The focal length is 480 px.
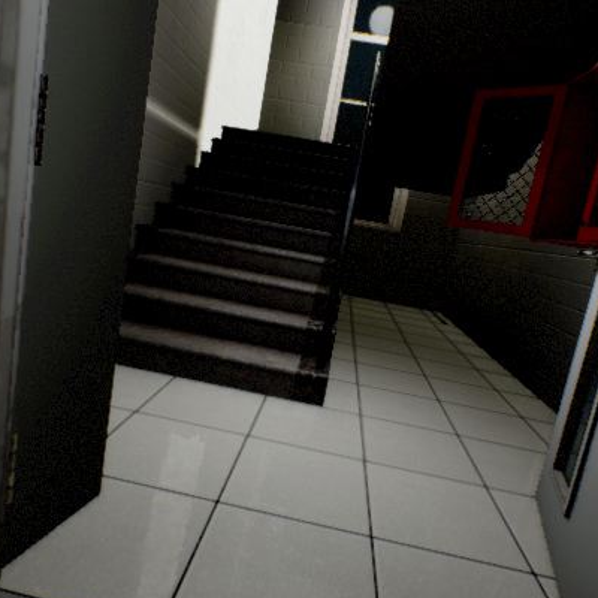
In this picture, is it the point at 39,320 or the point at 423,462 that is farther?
the point at 423,462

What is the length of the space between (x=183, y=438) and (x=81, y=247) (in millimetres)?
1031

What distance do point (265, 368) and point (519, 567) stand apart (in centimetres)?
138

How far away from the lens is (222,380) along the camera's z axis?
2.53 metres

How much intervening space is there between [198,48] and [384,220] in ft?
12.4

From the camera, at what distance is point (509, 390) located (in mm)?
3452

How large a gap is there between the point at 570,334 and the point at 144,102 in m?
2.97

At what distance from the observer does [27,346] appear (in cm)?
104

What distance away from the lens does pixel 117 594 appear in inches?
44.0

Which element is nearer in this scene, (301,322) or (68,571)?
(68,571)

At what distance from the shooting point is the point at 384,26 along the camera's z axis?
6.54 meters

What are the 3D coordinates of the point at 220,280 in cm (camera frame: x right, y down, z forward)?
(-51, -12, 307)

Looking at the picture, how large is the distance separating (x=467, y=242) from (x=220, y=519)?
5.39 m

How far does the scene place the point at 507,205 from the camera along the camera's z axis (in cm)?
484

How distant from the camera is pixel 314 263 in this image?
10.8ft

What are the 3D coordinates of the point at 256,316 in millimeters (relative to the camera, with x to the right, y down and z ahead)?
(-248, 99, 2751)

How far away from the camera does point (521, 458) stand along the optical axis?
7.61 ft

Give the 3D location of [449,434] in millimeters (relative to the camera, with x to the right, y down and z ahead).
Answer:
(763, 689, 2453)

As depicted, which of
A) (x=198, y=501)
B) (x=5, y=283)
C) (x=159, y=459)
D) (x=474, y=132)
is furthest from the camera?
(x=474, y=132)

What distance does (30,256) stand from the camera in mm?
991

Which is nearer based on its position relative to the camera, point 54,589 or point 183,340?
point 54,589

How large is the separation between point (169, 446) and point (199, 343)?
2.83ft

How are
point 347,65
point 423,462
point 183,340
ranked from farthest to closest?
point 347,65 > point 183,340 > point 423,462
